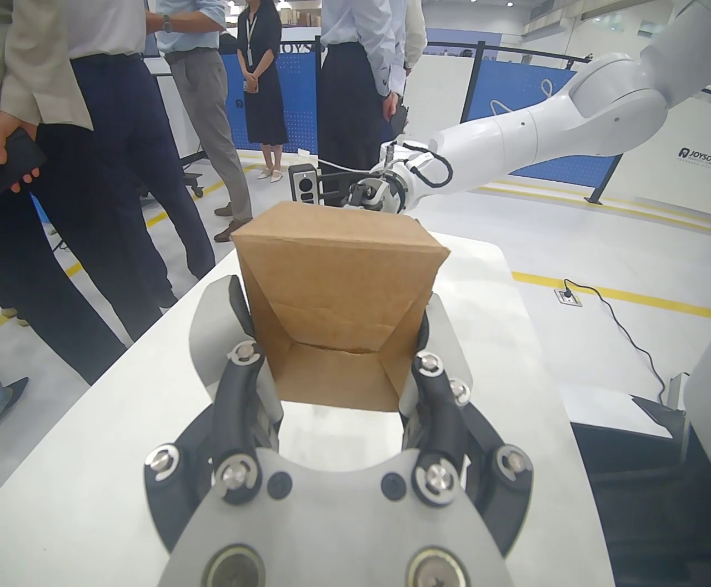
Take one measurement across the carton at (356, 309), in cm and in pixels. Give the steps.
Physical size ≈ 6.8 cm
Edges: (247, 296), (422, 317)
Apparent size = √((422 - 247)² + (317 - 296)²) = 176 px
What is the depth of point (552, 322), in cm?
132.3
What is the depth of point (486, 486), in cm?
6.6
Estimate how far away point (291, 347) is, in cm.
11.5
